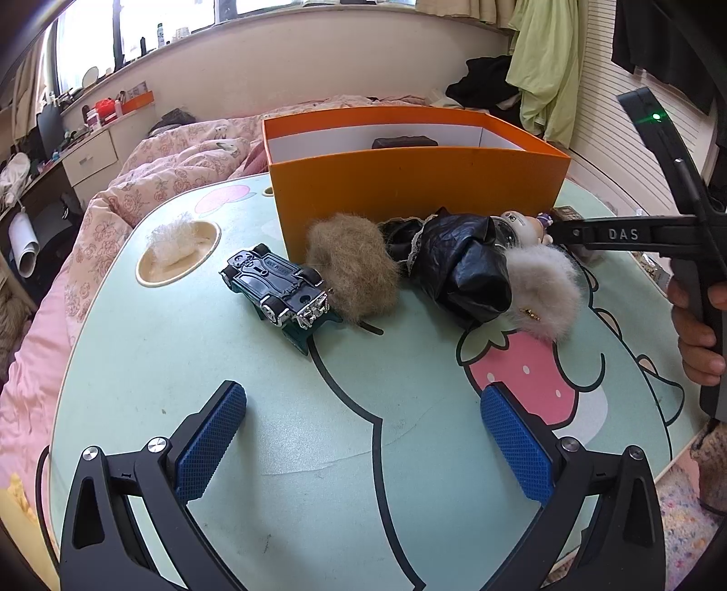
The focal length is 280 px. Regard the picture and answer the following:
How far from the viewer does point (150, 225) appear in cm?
21.5

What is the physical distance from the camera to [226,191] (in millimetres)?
245

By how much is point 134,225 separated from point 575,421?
24.35 inches

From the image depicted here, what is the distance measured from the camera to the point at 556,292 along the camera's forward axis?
0.110 meters

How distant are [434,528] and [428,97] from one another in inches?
60.06

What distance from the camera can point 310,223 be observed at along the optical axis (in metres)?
0.147

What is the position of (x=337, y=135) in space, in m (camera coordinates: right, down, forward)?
(-0.022, -0.152, 0.219)

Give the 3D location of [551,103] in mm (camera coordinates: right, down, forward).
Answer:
(704, -744, 648)

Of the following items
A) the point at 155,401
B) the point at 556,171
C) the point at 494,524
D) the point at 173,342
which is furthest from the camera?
the point at 556,171

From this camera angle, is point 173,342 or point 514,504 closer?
point 514,504

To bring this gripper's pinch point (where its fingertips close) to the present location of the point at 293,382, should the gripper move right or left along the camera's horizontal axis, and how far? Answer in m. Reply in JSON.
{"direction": "left", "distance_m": 0.030}

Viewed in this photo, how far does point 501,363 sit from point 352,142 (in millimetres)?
220

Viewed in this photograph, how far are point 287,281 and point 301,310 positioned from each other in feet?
0.061

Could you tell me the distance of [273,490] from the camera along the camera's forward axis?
87 mm

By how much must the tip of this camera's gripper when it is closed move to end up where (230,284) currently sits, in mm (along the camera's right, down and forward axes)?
(-68, -45, 4)

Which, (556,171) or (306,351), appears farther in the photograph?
(556,171)

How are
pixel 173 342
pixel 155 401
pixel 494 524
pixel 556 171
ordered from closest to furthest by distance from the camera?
pixel 494 524 < pixel 155 401 < pixel 173 342 < pixel 556 171

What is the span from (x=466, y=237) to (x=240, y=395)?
0.114 m

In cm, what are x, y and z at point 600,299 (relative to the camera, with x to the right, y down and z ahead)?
(17.7, -0.4, 15.2)

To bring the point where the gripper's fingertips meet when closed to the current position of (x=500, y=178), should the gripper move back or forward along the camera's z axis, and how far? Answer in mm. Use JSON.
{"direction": "forward", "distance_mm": 31}

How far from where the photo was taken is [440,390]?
4.56 inches

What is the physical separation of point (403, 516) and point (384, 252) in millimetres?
112

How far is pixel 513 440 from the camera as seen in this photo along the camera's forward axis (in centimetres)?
7.8

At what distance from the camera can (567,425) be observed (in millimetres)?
99

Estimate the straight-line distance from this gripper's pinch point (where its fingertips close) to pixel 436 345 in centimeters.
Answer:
4.0

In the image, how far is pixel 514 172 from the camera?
0.159 meters

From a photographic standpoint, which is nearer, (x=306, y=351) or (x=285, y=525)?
(x=285, y=525)
